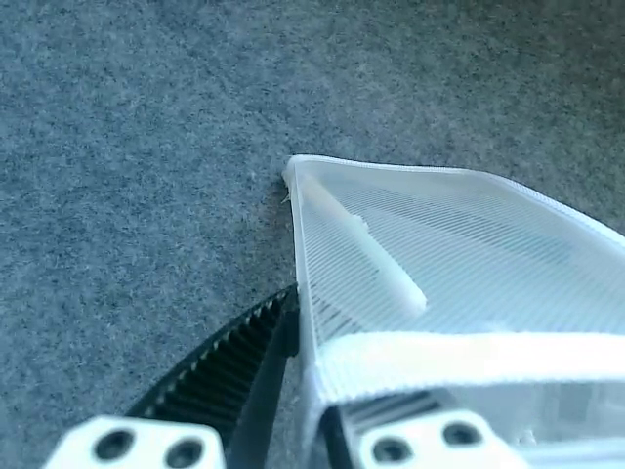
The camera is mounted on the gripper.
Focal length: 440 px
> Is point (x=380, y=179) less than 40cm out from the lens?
Yep.
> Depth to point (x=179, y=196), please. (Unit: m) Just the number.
0.266
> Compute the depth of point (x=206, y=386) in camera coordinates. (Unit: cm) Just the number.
9.3
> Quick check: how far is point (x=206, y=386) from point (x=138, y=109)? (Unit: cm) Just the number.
23.1
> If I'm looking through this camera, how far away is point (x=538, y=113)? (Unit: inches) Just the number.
12.4
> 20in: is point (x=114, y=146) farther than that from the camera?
Nope.
